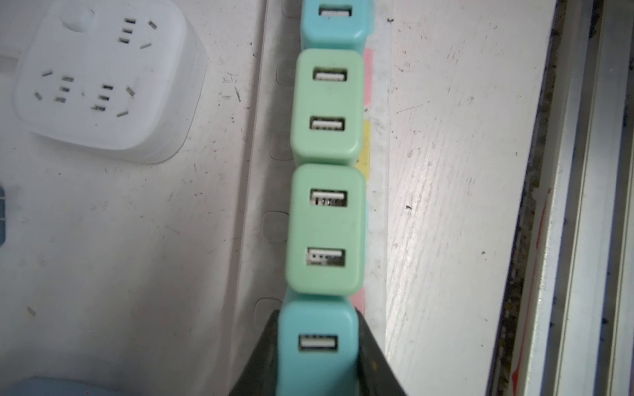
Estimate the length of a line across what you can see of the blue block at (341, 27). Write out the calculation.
True size: about 2.8 cm
Endpoints: (300, 27), (373, 27)
Size in pixels = 373 - 300 = 73 px
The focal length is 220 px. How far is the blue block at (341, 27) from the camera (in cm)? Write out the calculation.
Depth = focal length * true size / size in pixels = 220 * 2.8 / 73 = 8.4 cm
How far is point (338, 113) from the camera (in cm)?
7.8
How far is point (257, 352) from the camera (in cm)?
7.0
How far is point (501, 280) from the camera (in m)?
0.143
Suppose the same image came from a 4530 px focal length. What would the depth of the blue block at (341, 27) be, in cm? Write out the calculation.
Depth = focal length * true size / size in pixels = 4530 * 2.8 / 73 = 173.8 cm
